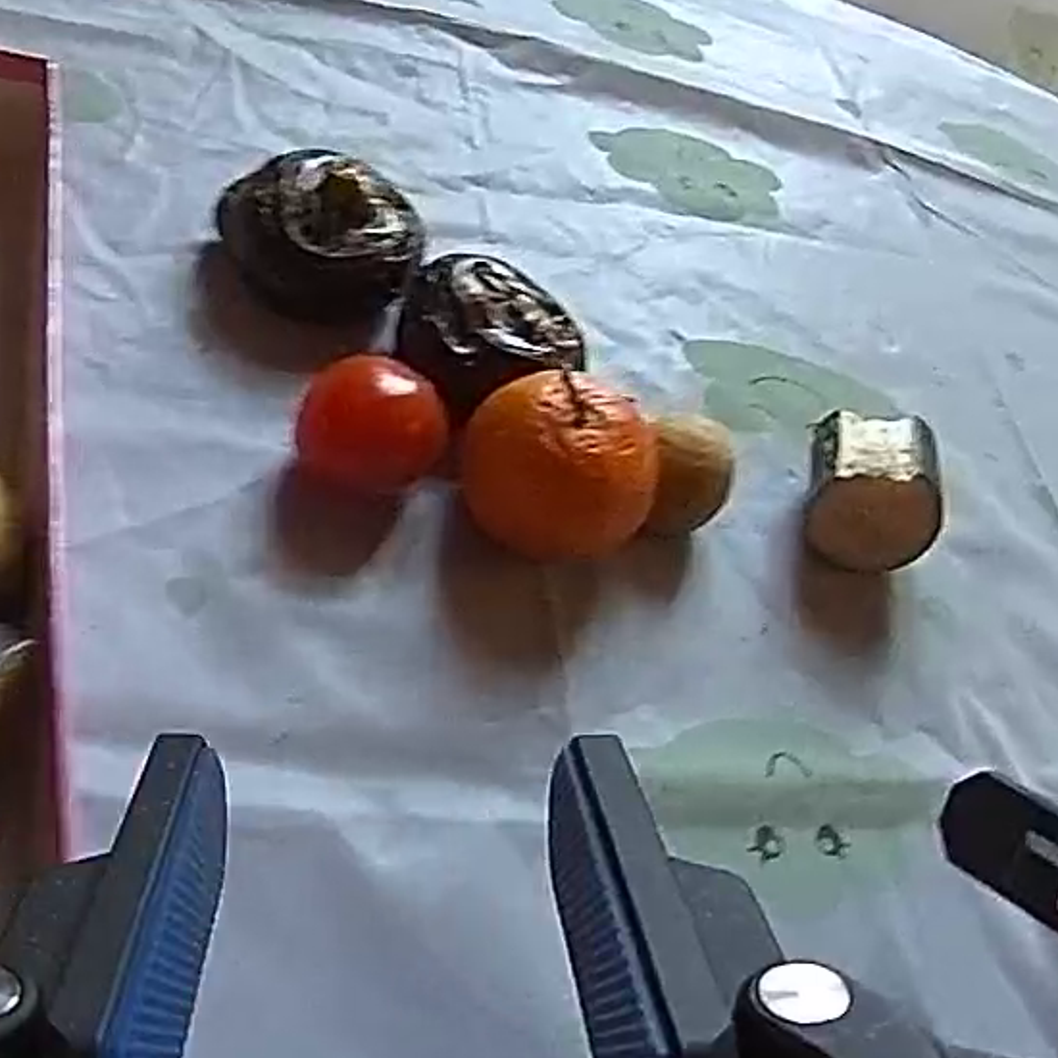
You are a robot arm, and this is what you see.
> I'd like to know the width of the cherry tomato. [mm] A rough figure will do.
30
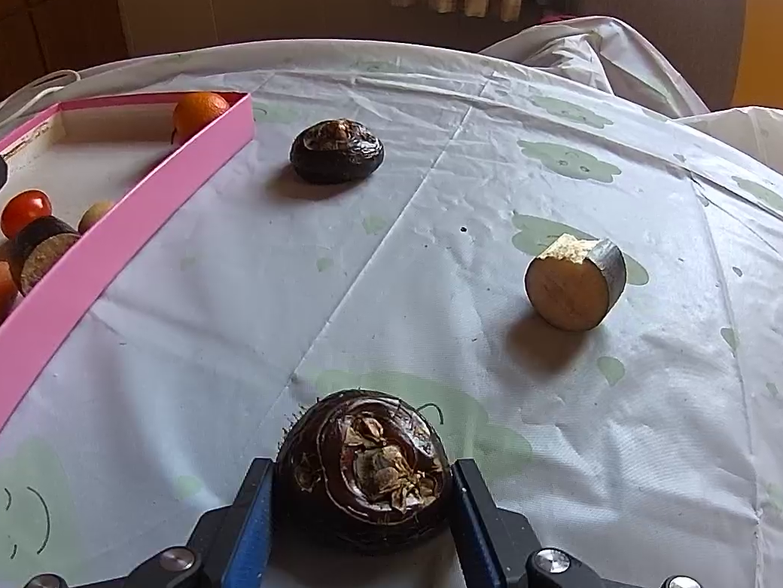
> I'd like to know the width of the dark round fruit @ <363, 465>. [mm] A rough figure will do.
44
